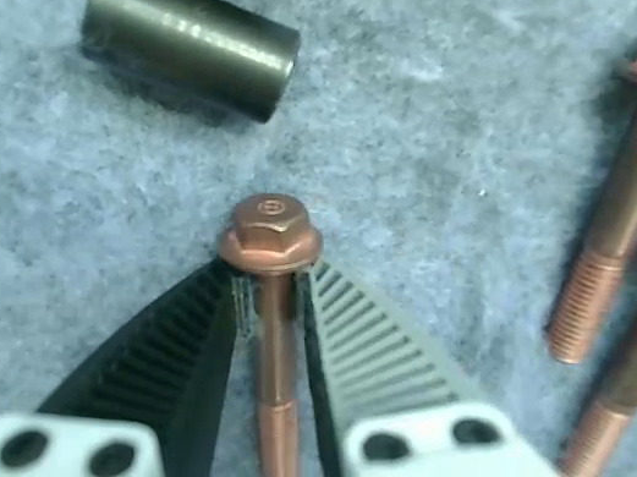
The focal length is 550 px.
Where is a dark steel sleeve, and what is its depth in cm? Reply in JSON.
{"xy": [157, 29], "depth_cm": 9.0}
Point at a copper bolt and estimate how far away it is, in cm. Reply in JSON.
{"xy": [635, 182], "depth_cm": 11.0}
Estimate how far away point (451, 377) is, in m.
0.084
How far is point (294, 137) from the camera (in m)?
0.112
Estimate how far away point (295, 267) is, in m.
0.106
